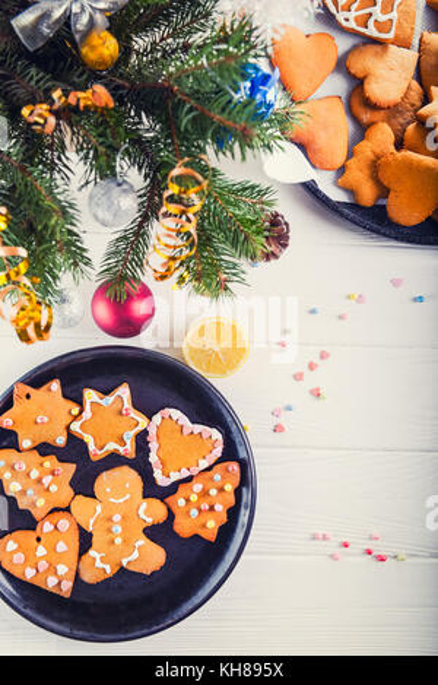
Along the viewing direction, how far away is the heart-shaped cookie seen at (x=180, y=446)? Report lengths in millimeters. Answer in JSON.
Answer:
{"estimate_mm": 845}
How far away does the gingerbread cookie seen at (x=118, y=526) sit from the point where this was shot? Report lengths in millimeters. Answer in JSON.
Answer:
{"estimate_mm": 839}
Checking: how far is the red christmas ball ornament seen at (x=123, y=311) from my camera right now? Report lengths in millimeters. Answer in JSON.
Answer:
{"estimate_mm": 805}
For this image, determine the depth of the star-shaped cookie seen at (x=108, y=422). Report lengths in millimeters. Answer in JSON.
Answer:
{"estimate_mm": 841}
Is pixel (x=422, y=40) more distant from the camera than 600 mm? Answer in JSON.
Answer:
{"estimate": true}
How far from the camera would you say pixel (x=332, y=384) is? Report lengths in millimeters. Answer in JSON.
Answer:
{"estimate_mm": 890}
Tell me the distance between the camera and pixel (x=98, y=384). Report lengths in millimeters. Answer in JSON.
Answer:
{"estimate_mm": 849}
What distance separates pixel (x=435, y=500) from the camera? Report lengths in millimeters. Answer in JSON.
Answer:
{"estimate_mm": 896}
